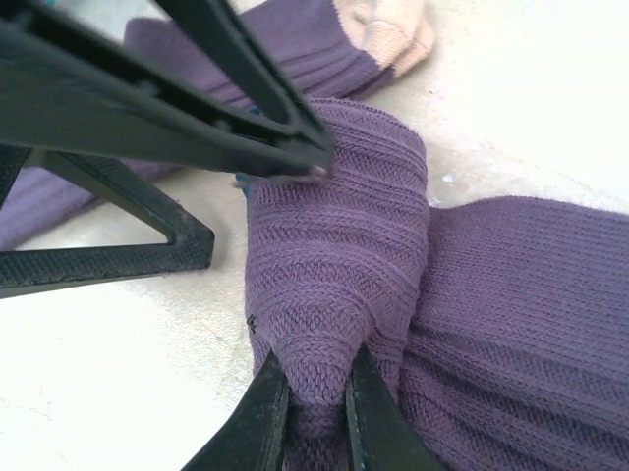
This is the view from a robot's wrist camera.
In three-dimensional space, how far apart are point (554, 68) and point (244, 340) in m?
Around 0.150 metres.

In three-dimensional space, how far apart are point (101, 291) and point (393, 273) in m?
Around 0.120 metres.

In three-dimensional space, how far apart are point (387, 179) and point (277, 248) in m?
Around 0.034 metres.

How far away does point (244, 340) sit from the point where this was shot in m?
Around 0.127 metres.

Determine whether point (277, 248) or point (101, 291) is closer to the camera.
Point (277, 248).

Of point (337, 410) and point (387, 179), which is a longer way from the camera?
Point (387, 179).

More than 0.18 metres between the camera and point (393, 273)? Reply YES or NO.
NO.

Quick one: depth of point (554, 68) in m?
Around 0.143 metres.

